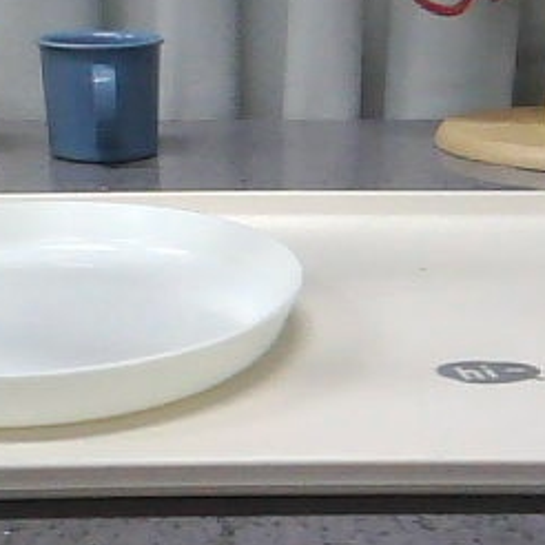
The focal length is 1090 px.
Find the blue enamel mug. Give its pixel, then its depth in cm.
(100, 98), 60.5 cm
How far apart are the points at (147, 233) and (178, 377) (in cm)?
15.4
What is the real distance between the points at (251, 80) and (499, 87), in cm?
18.2
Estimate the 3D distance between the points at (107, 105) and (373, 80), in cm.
29.2
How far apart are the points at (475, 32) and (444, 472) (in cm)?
57.3
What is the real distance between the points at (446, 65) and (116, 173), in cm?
27.2
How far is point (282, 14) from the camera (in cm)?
79.4
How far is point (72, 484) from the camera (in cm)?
26.1
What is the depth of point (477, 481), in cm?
26.1
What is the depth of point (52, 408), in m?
0.294
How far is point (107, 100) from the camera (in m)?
0.603
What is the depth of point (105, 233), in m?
0.451
